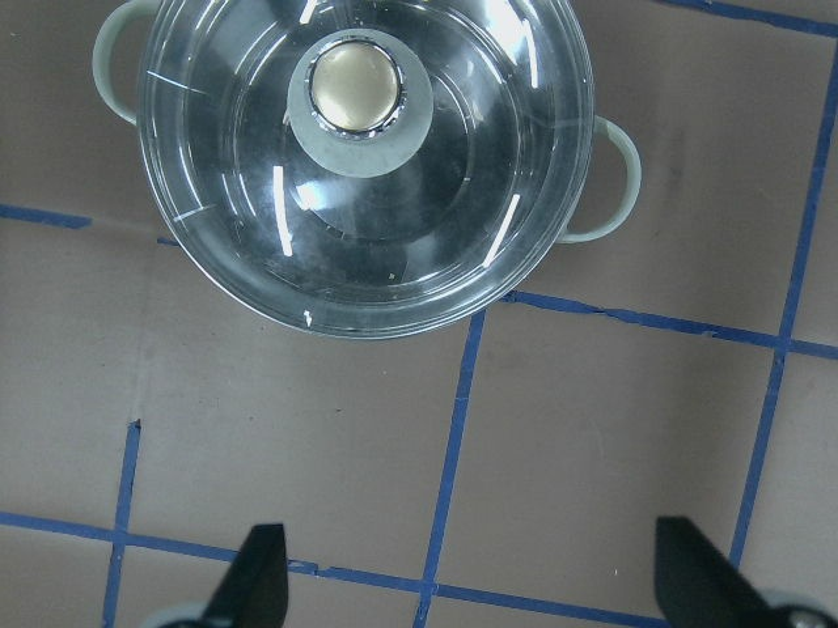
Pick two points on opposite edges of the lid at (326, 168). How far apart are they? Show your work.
Actual span: about 23.3 cm
Opposite edges: (147, 168), (587, 168)
Span in pixels = 587 - 147 = 440 px
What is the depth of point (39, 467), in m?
0.471
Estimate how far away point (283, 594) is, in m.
0.143
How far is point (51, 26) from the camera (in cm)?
44.9
